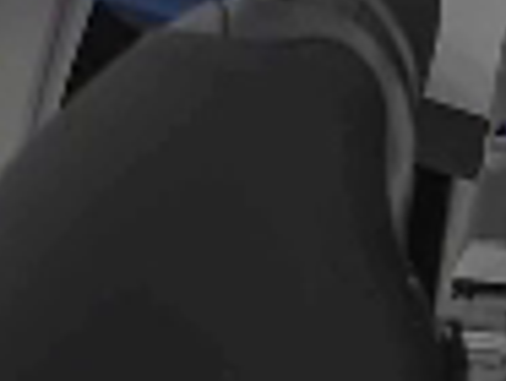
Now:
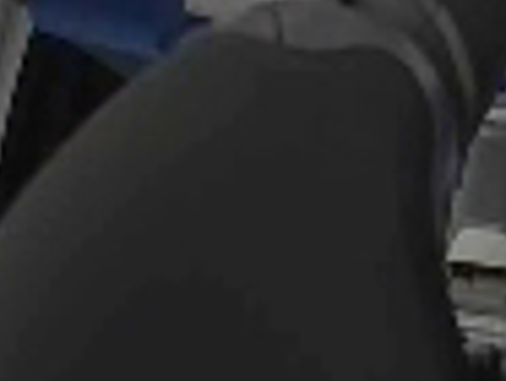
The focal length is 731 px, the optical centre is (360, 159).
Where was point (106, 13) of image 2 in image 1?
out of view
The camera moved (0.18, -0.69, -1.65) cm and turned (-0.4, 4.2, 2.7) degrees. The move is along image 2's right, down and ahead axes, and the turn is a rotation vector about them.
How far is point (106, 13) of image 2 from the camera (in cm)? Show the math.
Match in image 1: out of view, so can't triangulate
Estimated depth ≈ 27.2 cm
